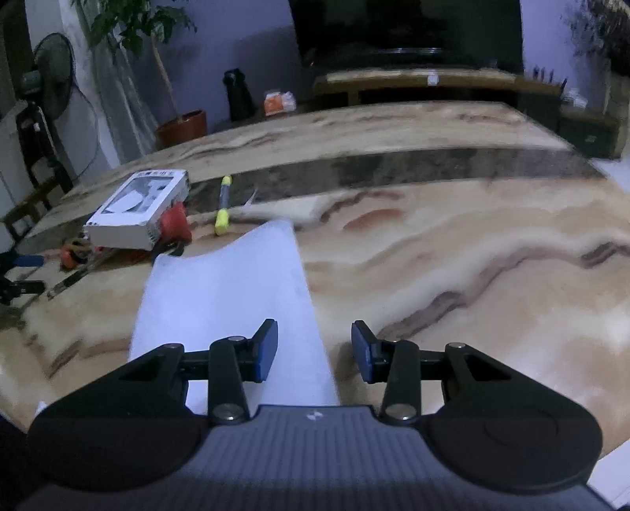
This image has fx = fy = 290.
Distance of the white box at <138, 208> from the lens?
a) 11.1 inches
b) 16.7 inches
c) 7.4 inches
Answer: a
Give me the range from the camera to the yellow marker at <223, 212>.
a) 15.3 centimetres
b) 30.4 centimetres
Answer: b
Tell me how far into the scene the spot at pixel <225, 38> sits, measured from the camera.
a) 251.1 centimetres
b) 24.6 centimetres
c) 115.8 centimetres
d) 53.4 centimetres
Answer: c
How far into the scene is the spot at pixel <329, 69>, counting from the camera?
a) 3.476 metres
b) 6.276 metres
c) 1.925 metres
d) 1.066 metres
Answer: d
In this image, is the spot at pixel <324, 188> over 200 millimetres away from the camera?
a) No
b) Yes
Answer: b
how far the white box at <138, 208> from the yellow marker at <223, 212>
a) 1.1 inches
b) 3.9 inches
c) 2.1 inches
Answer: b
